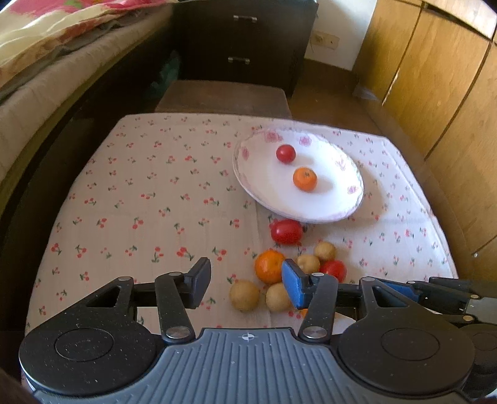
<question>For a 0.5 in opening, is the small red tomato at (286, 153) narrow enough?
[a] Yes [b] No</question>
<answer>[b]</answer>
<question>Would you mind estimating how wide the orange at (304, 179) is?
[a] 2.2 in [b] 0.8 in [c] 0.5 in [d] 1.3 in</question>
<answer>[d]</answer>
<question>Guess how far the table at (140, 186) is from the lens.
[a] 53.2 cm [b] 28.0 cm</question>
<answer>[b]</answer>
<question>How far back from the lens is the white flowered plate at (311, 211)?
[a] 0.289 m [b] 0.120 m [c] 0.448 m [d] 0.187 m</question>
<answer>[a]</answer>
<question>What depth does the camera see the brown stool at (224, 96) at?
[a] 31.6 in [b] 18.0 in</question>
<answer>[b]</answer>
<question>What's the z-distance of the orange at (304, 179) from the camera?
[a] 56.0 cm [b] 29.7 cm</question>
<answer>[b]</answer>
